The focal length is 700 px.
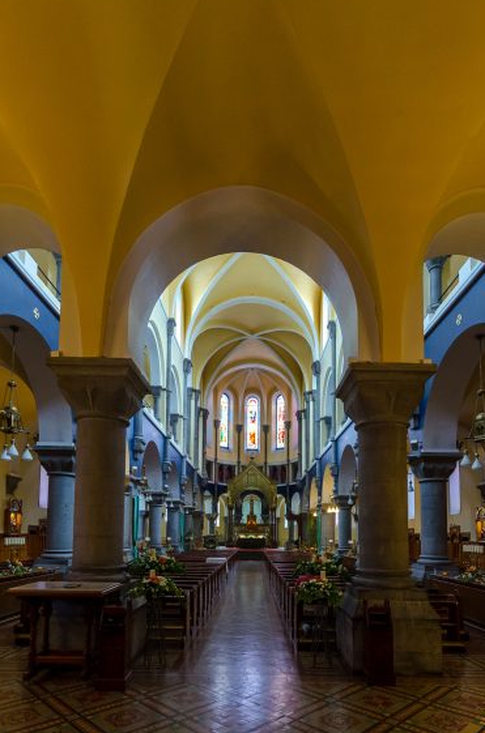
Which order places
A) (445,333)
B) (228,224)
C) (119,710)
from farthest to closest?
(445,333) > (228,224) > (119,710)

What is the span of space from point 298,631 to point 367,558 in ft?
5.93

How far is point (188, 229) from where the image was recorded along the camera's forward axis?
35.6 feet

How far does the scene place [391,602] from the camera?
8558mm

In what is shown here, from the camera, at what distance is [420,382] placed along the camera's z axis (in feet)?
30.0

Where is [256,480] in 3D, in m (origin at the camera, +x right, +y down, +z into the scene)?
(0.91, 7.17, 43.86)

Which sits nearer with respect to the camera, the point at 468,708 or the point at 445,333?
the point at 468,708

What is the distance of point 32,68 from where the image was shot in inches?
306

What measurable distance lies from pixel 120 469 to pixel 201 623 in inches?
171

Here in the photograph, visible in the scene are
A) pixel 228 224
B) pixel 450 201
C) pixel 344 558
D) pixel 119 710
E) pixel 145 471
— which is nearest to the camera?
pixel 119 710

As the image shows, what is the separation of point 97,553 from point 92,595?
1.42 metres

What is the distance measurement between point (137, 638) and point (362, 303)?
5490mm

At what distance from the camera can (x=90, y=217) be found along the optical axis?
9310 millimetres

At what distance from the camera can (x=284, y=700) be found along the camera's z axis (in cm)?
710

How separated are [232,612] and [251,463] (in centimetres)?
2951

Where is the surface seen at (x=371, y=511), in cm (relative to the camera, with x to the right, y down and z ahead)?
(168, 188, 902)

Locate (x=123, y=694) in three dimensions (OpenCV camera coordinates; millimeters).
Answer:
(-1252, 3454, 7310)

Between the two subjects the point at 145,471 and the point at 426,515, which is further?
the point at 145,471

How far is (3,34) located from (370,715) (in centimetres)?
781

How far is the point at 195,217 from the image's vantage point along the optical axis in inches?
418

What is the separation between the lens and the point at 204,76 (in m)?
8.35

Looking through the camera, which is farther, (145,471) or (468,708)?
(145,471)

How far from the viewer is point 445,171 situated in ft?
28.6
